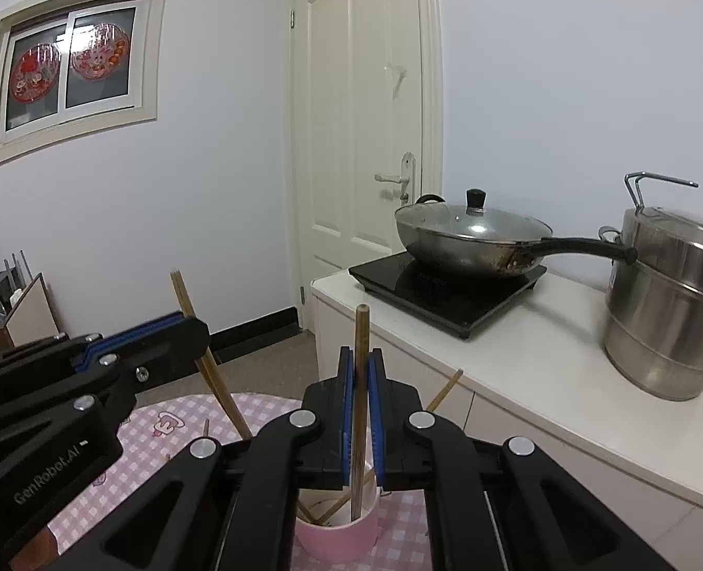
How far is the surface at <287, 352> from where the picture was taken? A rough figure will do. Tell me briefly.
The surface at <287, 352> appears at a camera distance of 68 in.
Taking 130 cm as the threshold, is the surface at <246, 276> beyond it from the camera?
yes
